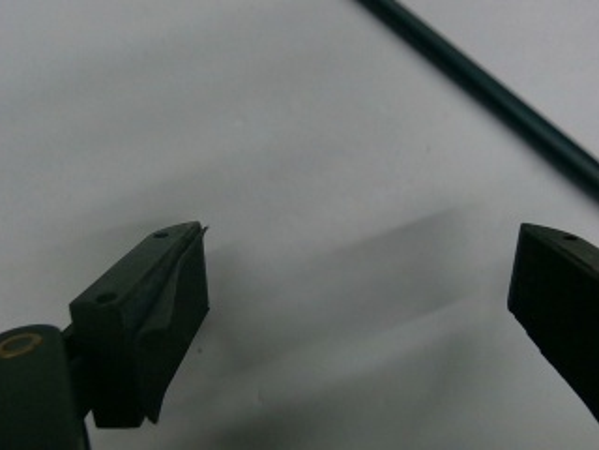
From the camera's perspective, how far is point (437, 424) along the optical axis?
11.0cm

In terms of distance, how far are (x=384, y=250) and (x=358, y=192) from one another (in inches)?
0.68

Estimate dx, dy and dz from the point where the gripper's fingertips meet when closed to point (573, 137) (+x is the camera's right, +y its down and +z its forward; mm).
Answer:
(64, -33, 1)

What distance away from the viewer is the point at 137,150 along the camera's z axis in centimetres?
10.7

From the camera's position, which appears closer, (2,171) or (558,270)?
(558,270)

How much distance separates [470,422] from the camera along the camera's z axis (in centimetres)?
11.0

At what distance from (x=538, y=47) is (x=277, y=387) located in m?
0.121

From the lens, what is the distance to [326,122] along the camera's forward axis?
0.110 metres

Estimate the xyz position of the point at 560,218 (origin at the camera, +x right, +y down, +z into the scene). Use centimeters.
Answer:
(7.6, -0.2, 11.3)

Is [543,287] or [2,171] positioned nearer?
[543,287]

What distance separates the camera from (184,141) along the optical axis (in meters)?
0.108

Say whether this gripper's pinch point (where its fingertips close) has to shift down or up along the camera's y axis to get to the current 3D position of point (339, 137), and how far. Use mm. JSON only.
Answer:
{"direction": "up", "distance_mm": 31}

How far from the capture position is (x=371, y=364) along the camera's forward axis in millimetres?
109

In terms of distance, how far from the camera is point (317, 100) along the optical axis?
0.362 ft

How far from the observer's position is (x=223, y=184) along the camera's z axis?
0.356ft

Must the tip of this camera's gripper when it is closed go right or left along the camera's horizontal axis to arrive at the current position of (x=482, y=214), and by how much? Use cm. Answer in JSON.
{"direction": "right", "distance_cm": 3.6}

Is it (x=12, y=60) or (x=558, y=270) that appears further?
(x=12, y=60)

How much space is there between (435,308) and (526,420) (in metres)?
0.042

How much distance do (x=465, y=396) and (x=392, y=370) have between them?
0.074ft

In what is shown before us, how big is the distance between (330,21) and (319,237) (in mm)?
59

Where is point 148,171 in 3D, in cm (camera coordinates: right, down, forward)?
(-3.9, -1.4, 10.7)

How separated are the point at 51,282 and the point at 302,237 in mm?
65

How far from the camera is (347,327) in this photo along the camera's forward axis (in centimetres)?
10.9

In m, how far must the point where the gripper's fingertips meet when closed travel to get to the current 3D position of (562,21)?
0.091

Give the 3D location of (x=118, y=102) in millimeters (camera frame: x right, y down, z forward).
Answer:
(-47, -32, 107)
